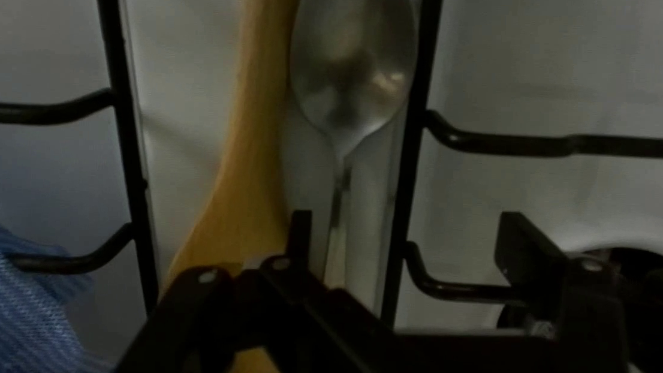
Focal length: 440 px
[request] Which one's nearer, pixel (72,243) or the silver spoon @ (353,45)?
[reply] the silver spoon @ (353,45)
[request] Work out how far the wooden utensil @ (253,165) is from the camera's viewpoint. Give it in cm. A rough figure will do.
[reply] 17 cm
[request] Please determine how far apart pixel (651,125) and the wooden utensil @ (253,165) are. Give it in cm. A rough figure will do.
[reply] 16 cm
